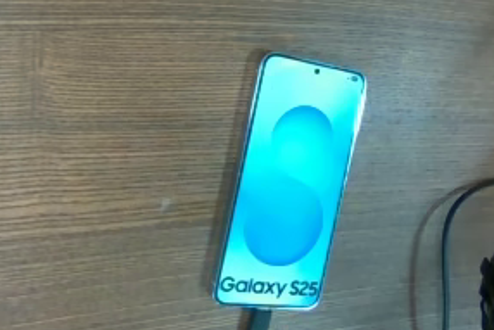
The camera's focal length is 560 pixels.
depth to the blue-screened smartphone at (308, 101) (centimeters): 32.4
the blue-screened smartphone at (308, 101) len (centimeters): 14.6
